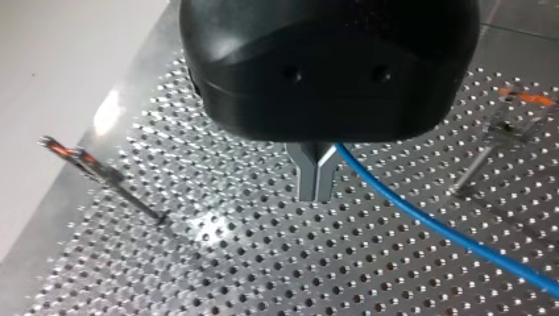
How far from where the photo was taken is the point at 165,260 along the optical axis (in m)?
0.402

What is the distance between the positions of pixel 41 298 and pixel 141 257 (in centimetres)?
10.6

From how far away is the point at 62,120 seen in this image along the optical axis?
1.622 ft

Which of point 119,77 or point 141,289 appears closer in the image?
point 141,289

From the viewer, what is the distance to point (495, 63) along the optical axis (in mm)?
463

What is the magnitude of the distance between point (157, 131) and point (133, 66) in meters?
0.105

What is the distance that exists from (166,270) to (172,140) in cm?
14.6

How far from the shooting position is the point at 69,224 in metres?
0.429

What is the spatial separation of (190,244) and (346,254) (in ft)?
0.512

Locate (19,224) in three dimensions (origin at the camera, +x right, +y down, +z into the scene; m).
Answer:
(-0.290, 0.059, 0.440)

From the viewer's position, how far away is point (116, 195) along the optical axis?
0.437 metres

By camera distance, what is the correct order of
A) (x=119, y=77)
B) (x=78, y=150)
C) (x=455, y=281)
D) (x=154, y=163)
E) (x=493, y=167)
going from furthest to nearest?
(x=119, y=77) > (x=154, y=163) > (x=493, y=167) > (x=455, y=281) > (x=78, y=150)

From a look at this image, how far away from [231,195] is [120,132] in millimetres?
159

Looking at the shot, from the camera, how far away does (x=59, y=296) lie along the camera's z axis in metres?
0.400

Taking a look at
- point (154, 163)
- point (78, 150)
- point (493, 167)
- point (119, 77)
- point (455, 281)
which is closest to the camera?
point (78, 150)

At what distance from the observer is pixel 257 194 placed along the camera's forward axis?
421 mm

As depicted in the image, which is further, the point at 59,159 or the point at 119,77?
the point at 119,77

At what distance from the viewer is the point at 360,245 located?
39.3 centimetres

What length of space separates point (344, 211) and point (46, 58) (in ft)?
1.465

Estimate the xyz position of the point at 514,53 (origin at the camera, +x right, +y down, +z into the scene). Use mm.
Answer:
(268, -136, 466)

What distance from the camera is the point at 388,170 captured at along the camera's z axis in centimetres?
41.9

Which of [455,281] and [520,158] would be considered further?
[520,158]

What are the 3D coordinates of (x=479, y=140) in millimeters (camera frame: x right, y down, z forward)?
(207, -32, 425)
